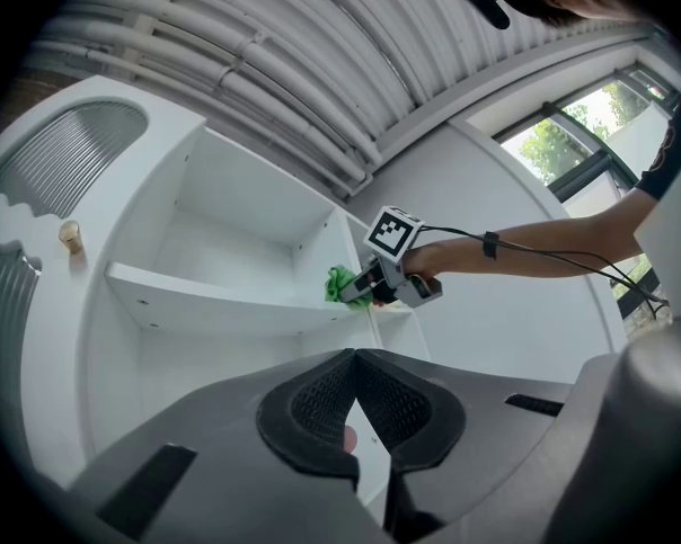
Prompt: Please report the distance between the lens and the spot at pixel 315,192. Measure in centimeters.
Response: Approximately 43.4 centimeters

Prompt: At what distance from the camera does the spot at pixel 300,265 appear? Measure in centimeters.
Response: Approximately 55.5 centimeters

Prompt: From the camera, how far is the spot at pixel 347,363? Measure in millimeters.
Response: Approximately 96 millimeters

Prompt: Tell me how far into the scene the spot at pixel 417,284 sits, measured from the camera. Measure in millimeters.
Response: Approximately 260 millimeters

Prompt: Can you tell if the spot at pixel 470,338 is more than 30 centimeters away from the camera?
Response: Yes

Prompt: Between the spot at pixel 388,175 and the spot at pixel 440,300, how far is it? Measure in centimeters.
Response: Approximately 99.6 centimeters

